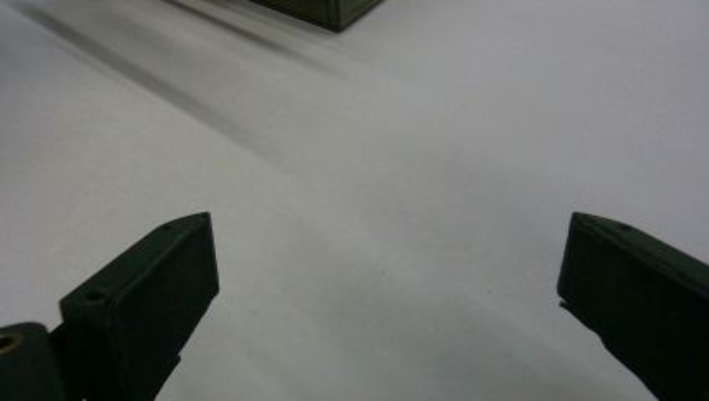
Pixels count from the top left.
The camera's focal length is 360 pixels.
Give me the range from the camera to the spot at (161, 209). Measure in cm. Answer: 15.8
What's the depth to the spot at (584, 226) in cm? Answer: 7.7
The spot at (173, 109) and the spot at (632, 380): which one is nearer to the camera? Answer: spot at (632, 380)
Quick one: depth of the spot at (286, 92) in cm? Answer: 20.1
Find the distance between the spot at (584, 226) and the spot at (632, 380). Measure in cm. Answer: 7.4
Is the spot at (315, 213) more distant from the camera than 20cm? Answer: No.
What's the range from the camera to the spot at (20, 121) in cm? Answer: 19.5
